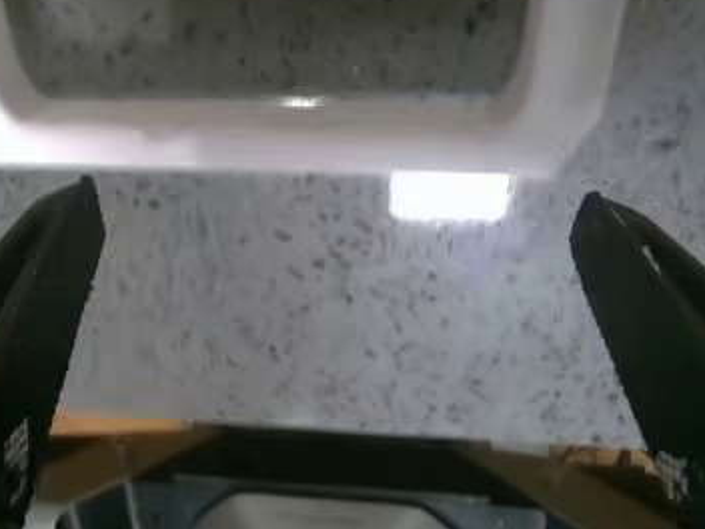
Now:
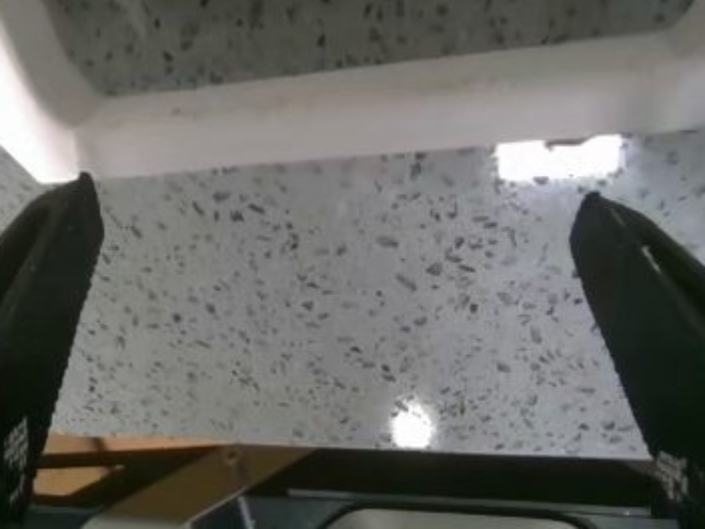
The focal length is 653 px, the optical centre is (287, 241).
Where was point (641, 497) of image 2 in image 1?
[480, 485]
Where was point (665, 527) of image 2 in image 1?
[501, 514]
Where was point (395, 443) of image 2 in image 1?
[276, 420]
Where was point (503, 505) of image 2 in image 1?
[367, 493]
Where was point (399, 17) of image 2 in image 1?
[306, 50]
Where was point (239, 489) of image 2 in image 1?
[125, 474]
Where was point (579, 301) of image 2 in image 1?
[434, 299]
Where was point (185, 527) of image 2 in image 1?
[68, 508]
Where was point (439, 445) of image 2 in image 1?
[313, 423]
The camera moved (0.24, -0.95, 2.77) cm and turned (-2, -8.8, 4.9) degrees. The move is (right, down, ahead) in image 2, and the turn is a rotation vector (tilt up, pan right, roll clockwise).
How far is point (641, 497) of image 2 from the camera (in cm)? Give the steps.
Match in image 1: (480, 485)
Lens distortion: small
With the camera's turn undone = (480, 485) rotated by (2, 8.8, -4.9) degrees = (613, 451)
Disparity in y = 451 - 497 = -46 px
Pixels from centre = 451 - 241 = 210 px
Depth = (focal length * move down - pixels from centre * move ahead) / disparity = (653 * (-0.95) - 210 * 2.77) / (-46) = (-620.35 - 581.7) / (-46) = -1202.05 / (-46) = 26.1 cm
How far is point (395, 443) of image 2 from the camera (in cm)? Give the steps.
Match in image 1: (276, 420)
Lens distortion: small
With the camera's turn undone = (276, 420) rotated by (2, 8.8, -4.9) degrees = (391, 394)
Disparity in y = 394 - 443 = -49 px
Pixels from centre = 394 - 241 = 153 px
Depth = (focal length * move down - pixels from centre * move ahead) / disparity = (653 * (-0.95) - 153 * 2.77) / (-49) = (-620.35 - 423.81) / (-49) = -1044.16 / (-49) = 21.3 cm
